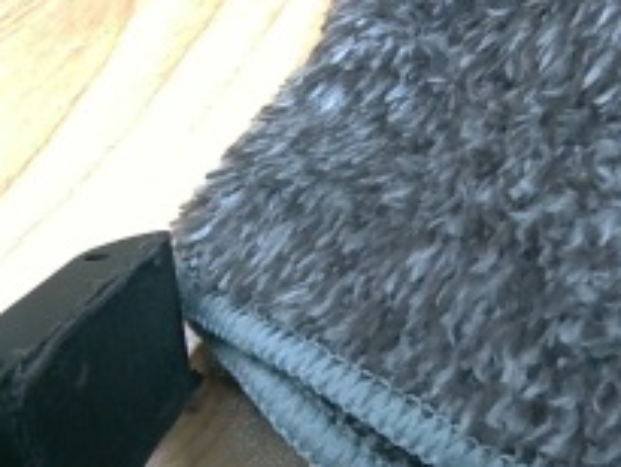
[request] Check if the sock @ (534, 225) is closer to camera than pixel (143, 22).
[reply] yes
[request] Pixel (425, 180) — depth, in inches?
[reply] about 3.5 in
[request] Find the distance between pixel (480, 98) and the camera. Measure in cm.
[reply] about 9.2 cm
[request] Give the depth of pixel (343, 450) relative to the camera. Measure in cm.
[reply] about 8.4 cm
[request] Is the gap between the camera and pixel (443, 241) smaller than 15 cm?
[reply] yes
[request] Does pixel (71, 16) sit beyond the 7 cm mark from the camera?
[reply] yes
